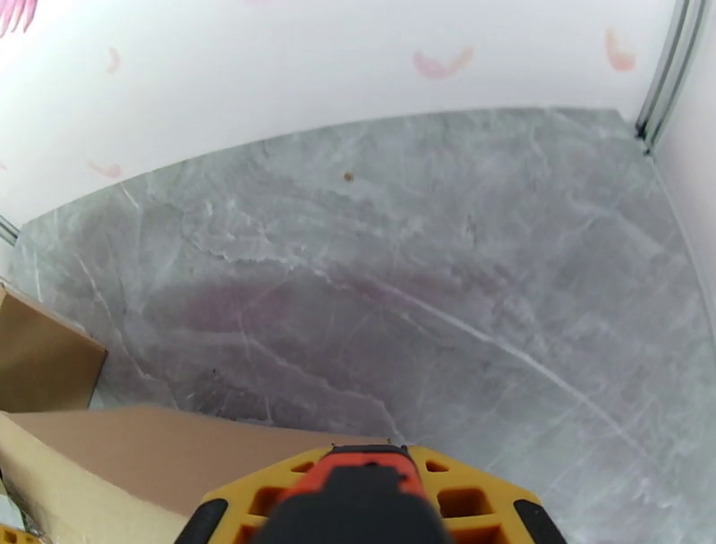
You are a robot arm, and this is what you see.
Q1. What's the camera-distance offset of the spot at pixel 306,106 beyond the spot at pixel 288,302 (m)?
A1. Close to 0.065 m.

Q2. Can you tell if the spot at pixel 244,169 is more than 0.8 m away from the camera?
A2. No.

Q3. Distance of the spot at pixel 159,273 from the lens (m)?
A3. Depth: 0.382 m.

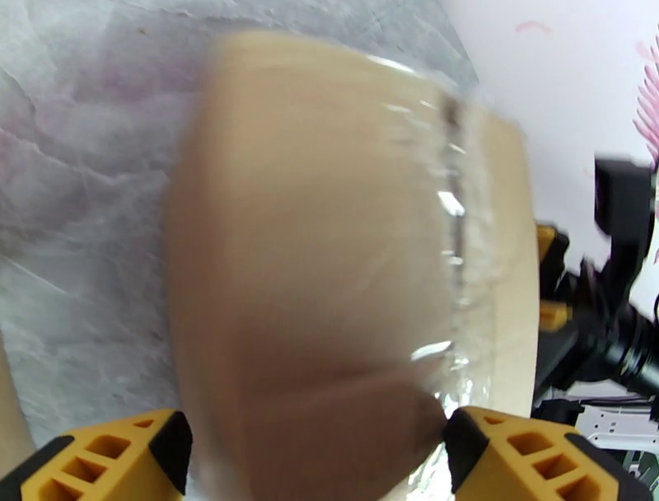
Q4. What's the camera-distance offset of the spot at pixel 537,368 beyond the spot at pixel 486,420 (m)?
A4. Close to 0.063 m.

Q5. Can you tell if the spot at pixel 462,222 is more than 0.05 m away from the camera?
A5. Yes.

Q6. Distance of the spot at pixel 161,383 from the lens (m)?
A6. Depth: 0.198 m.

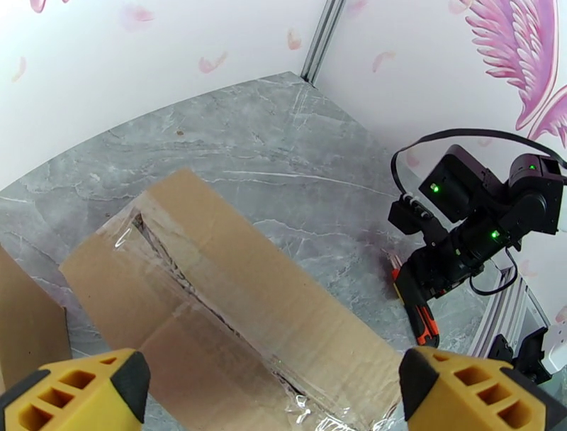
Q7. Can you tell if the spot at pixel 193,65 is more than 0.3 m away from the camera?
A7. Yes.

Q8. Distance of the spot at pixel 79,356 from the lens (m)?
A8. Depth: 0.260 m.

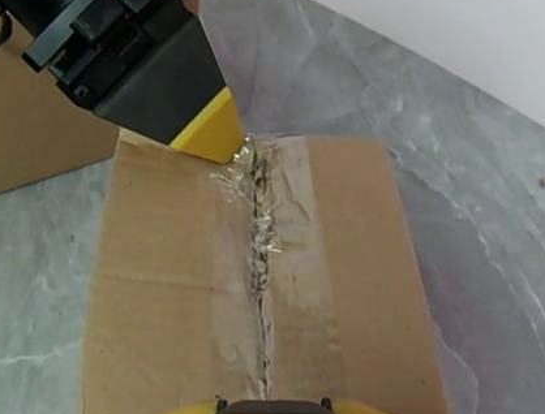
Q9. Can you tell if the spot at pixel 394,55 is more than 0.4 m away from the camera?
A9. Yes.

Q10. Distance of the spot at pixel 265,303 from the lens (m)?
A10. Depth: 0.198 m.

